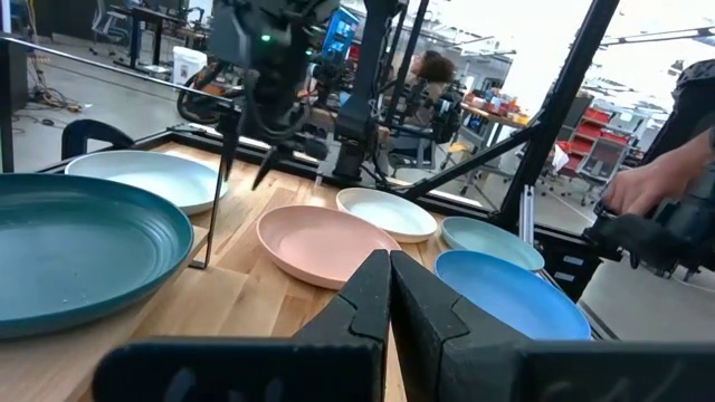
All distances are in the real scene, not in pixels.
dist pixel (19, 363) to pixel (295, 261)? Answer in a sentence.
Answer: My estimate is 278mm.
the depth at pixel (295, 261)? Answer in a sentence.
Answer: That's 459mm.
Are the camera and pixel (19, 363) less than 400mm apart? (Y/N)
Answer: Y
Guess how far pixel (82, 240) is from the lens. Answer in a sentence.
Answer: I'd estimate 331mm.
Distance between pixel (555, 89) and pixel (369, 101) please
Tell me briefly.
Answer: About 385mm.
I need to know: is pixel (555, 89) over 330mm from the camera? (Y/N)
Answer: Y
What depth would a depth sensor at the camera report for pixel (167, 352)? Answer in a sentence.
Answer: Its depth is about 34mm.
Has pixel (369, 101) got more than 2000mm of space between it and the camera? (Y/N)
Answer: N
